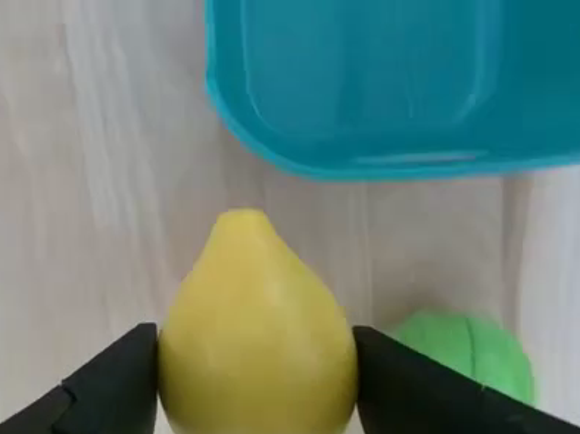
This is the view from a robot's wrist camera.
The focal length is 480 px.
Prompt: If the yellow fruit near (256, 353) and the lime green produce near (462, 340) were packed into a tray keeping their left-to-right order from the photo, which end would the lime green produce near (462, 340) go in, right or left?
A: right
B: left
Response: A

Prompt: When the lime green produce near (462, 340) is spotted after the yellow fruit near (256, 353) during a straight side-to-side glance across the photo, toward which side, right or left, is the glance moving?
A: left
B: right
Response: B

